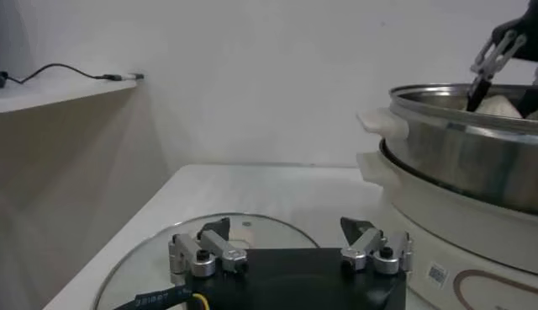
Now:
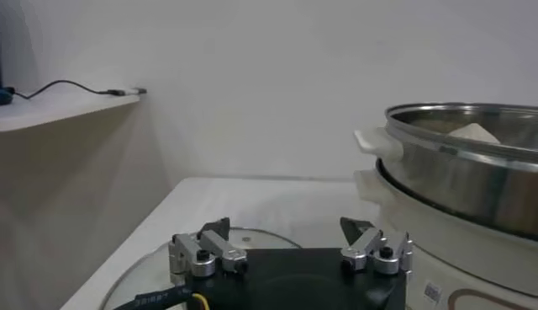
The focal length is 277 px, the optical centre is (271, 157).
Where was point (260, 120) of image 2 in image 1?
[259, 105]
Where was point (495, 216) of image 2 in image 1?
[504, 194]
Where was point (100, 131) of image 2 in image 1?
[97, 118]
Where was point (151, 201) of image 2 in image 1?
[151, 189]
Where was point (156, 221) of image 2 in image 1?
[156, 208]
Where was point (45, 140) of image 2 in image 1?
[42, 127]
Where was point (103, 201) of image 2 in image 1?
[103, 189]
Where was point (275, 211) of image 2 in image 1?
[275, 197]
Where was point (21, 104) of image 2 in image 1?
[14, 88]
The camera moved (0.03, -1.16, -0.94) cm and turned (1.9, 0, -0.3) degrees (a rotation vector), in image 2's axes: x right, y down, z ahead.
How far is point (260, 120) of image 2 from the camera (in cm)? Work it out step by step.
Same point in image 1: (259, 105)
Lens distortion: small
Without the rotation = (259, 105) rotated by (-1.9, 0, 0.3) degrees = (259, 114)
Parallax in y = 114 - 120 = -6 px, too small to triangulate
Estimated depth: about 67.0 cm
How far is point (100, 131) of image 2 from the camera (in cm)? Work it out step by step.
Same point in image 1: (97, 118)
Lens distortion: small
Without the rotation = (97, 118) rotated by (-1.9, 0, 0.3) degrees = (98, 126)
Parallax in y = 126 - 131 = -5 px, too small to triangulate
Estimated depth: about 72.3 cm
